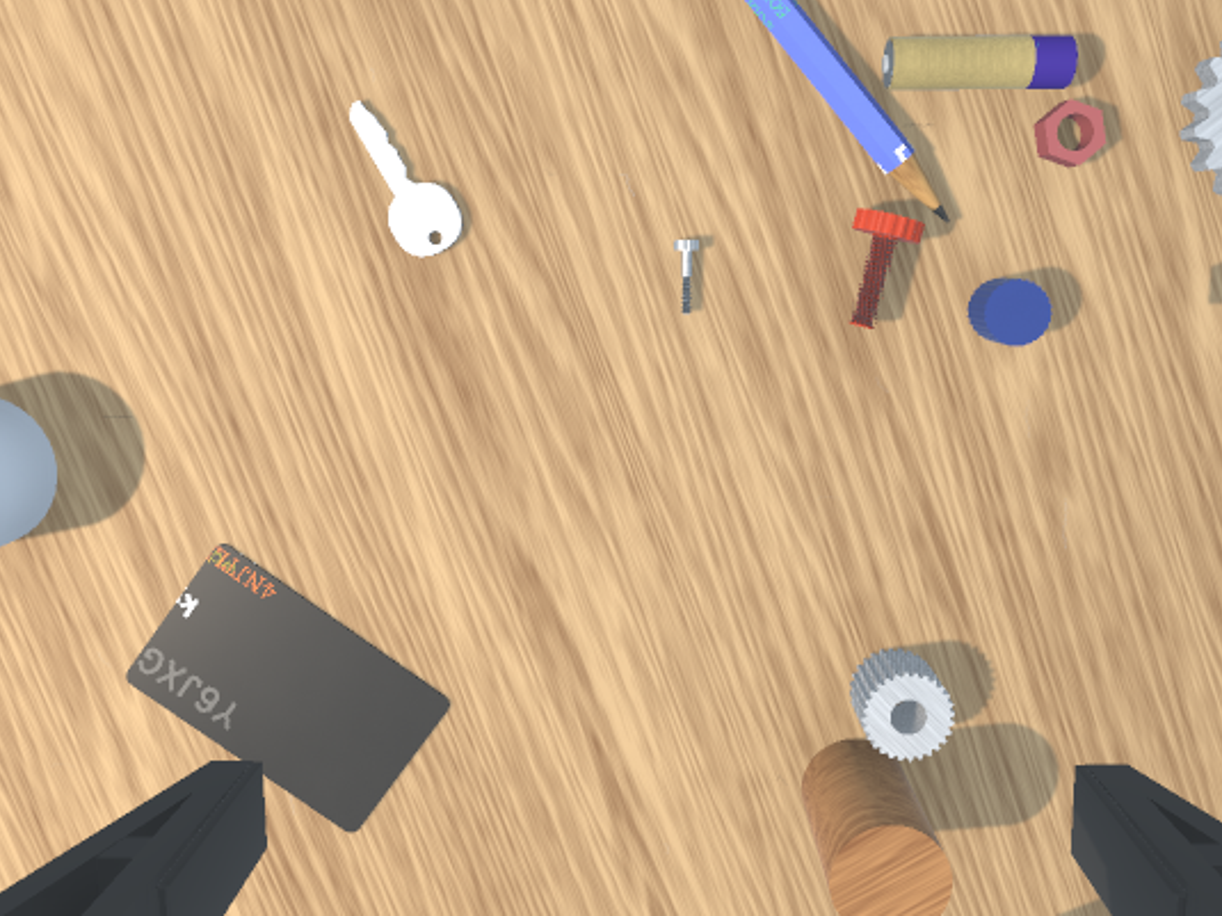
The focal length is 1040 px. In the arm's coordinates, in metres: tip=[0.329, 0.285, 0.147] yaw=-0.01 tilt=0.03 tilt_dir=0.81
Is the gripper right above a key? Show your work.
Key: pixel (409, 199)
Where the gripper would land: (649, 432)
Offset right in the picture ≈ -0.069 m
Offset up in the picture ≈ 0.068 m
Picture right, in the arm's axes = (cos(yaw), sin(yaw)) = (cos(-0.01), sin(-0.01)) = (1.000, -0.010)
Picture up, in the arm's axes = (-sin(yaw), cos(yaw)) = (0.010, 1.000)
Move = offset right × picture right + offset up × picture up = -0.069 × (1.000, -0.010) + 0.068 × (0.010, 1.000) = (-0.068, 0.069) m
New position = tip + move = (0.329, 0.285) + (-0.068, 0.069) = (0.261, 0.354) m
Distance to move = √((-0.068)² + 0.069²) = 0.097 m
Lined up (within 0.02 m)? 0.097 ≥ 0.02, so no
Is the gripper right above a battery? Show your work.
Battery: pixel (978, 62)
Where the gripper would land: (649, 432)
Offset right in the picture ≈ 0.089 m
Offset up in the picture ≈ 0.104 m
Picture right, in the arm's axes = (cos(yaw), sin(yaw)) = (cos(-0.01), sin(-0.01)) = (1.000, -0.010)
Picture up, in the arm's axes = (-sin(yaw), cos(yaw)) = (0.010, 1.000)
Move = offset right × picture right + offset up × picture up = 0.089 × (1.000, -0.010) + 0.104 × (0.010, 1.000) = (0.090, 0.103) m
New position = tip + move = (0.329, 0.285) + (0.090, 0.103) = (0.419, 0.388) m
Distance to move = √(0.090² + 0.103²) = 0.137 m
Lined up (within 0.02 m)? 0.137 ≥ 0.02, so no
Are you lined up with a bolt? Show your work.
Bolt: pixel (686, 268)
Where the gripper would land: (649, 432)
Offset right in the picture ≈ 0.011 m
Offset up in the picture ≈ 0.048 m
Picture right, in the arm's axes = (cos(yaw), sin(yaw)) = (cos(-0.01), sin(-0.01)) = (1.000, -0.010)
Picture up, in the arm's axes = (-sin(yaw), cos(yaw)) = (0.010, 1.000)
Move = offset right × picture right + offset up × picture up = 0.011 × (1.000, -0.010) + 0.048 × (0.010, 1.000) = (0.011, 0.048) m
New position = tip + move = (0.329, 0.285) + (0.011, 0.048) = (0.340, 0.333) m
Distance to move = √(0.011² + 0.048²) = 0.049 m
Lined up (within 0.02 m)? 0.049 ≥ 0.02, so no
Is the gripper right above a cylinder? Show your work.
Cylinder: pixel (873, 834)
Where the gripper would land: (649, 432)
Offset right in the picture ≈ 0.058 m
Offset up in the picture ≈ -0.098 m
Picture right, in the arm's axes = (cos(yaw), sin(yaw)) = (cos(-0.01), sin(-0.01)) = (1.000, -0.010)
Picture up, in the arm's axes = (-sin(yaw), cos(yaw)) = (0.010, 1.000)
Move = offset right × picture right + offset up × picture up = 0.058 × (1.000, -0.010) + (-0.098) × (0.010, 1.000) = (0.057, -0.099) m
New position = tip + move = (0.329, 0.285) + (0.057, -0.099) = (0.386, 0.186) m
Distance to move = √(0.057² + (-0.099)²) = 0.114 m
Lined up (within 0.02 m)? 0.114 ≥ 0.02, so no
